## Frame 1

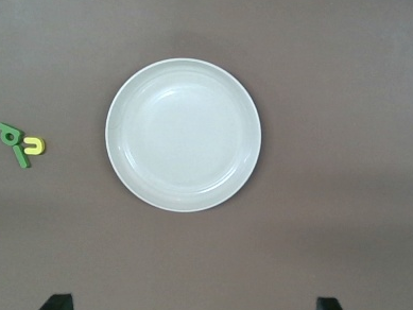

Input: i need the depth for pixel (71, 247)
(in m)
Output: about 0.589 m
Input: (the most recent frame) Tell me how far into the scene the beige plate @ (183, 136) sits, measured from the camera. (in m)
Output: about 0.548 m
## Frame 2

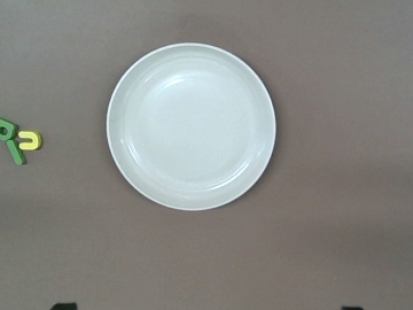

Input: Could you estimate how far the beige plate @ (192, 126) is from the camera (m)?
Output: about 0.545 m
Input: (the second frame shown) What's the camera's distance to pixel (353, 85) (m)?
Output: about 0.524 m
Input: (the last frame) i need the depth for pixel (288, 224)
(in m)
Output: about 0.562 m
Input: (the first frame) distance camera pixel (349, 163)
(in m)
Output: about 0.547 m
